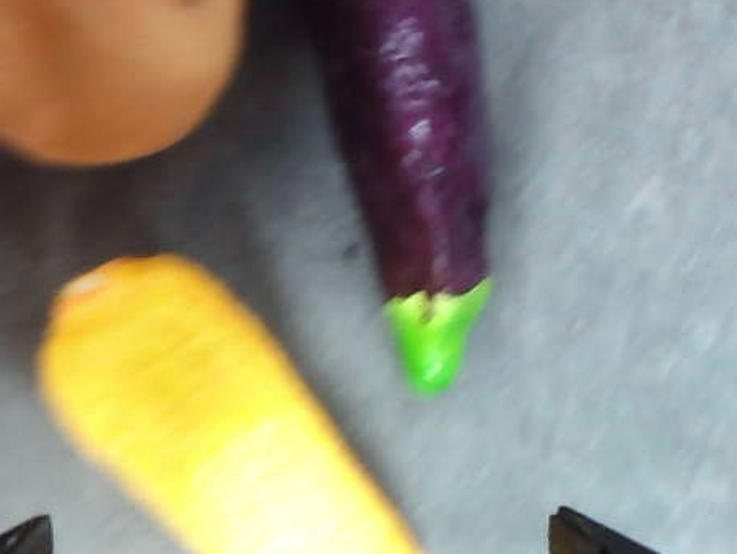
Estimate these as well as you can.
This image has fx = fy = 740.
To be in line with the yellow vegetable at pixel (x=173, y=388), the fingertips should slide 2.5 centimeters to the left.
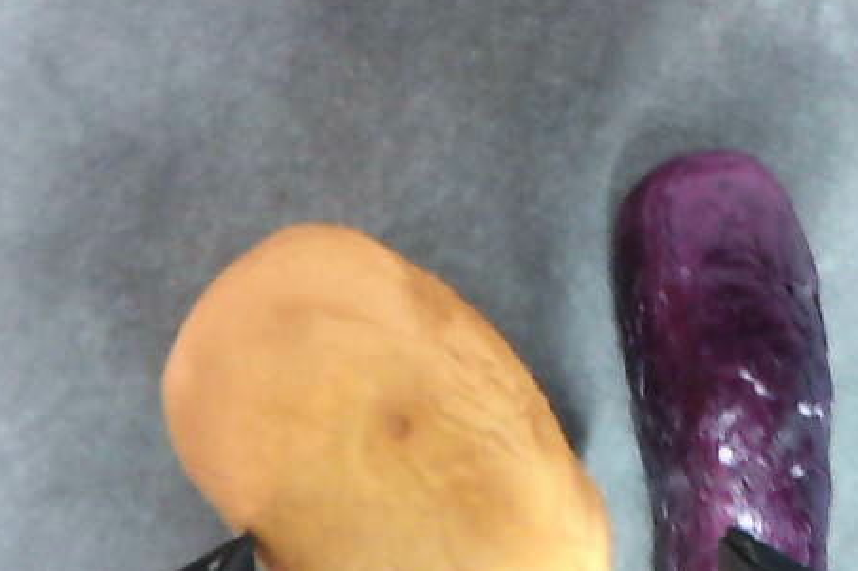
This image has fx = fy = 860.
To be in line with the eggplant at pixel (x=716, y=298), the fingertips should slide 4.5 centimeters to the right.
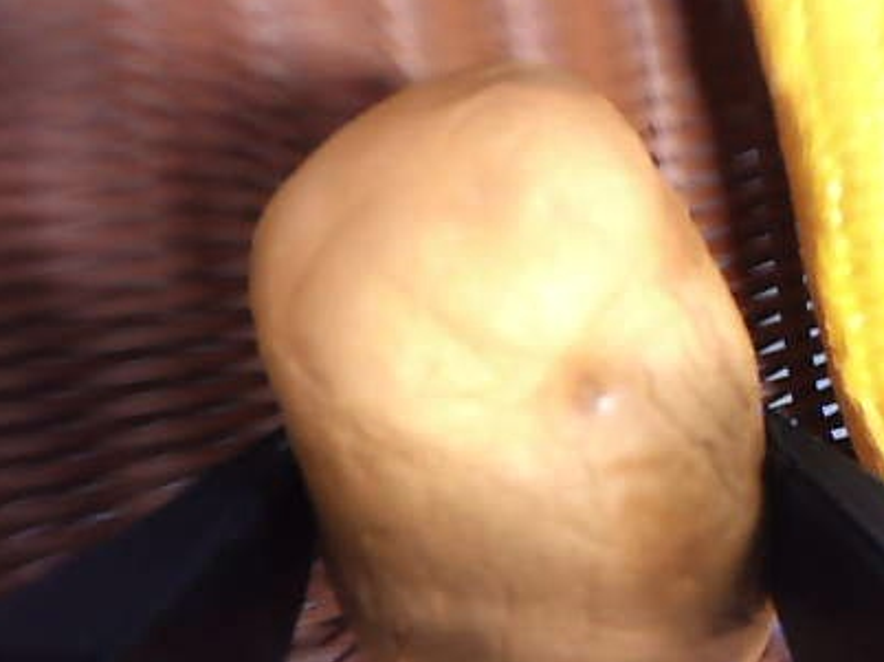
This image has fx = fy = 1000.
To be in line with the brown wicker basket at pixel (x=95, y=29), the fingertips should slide 7.5 centimeters to the left.
